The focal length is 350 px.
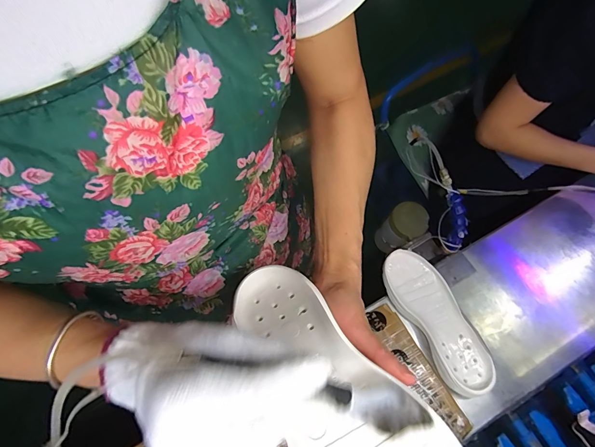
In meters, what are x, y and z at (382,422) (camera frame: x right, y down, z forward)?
(0.057, 0.134, 0.237)

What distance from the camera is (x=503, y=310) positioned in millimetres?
586

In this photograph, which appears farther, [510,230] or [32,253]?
[510,230]

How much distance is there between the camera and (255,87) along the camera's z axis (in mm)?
214

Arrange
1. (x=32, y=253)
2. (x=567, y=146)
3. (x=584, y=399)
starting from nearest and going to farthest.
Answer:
(x=32, y=253), (x=584, y=399), (x=567, y=146)

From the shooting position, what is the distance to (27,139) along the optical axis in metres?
0.17

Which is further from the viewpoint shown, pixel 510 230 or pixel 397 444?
pixel 510 230

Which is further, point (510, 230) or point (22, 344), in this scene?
point (510, 230)

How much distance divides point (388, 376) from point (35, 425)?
899 mm

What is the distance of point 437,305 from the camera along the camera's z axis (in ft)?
1.91

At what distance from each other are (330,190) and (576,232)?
541mm

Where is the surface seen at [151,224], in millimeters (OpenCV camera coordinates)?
(-98, 1, 236)

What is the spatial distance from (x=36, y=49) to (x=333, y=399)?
24.1 centimetres

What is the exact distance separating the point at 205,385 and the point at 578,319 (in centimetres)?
63.4

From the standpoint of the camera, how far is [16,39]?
154 millimetres

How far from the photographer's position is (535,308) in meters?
0.58

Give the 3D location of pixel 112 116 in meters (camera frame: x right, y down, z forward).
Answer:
(-0.094, -0.055, 0.179)

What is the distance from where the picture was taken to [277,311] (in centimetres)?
33.1

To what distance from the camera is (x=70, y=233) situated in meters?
0.21

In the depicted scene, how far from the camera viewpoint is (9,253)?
213 mm

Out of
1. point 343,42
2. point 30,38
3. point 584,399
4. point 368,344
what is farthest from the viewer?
point 584,399

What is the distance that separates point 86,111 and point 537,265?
2.293 feet

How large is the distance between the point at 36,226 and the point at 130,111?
8.8 centimetres
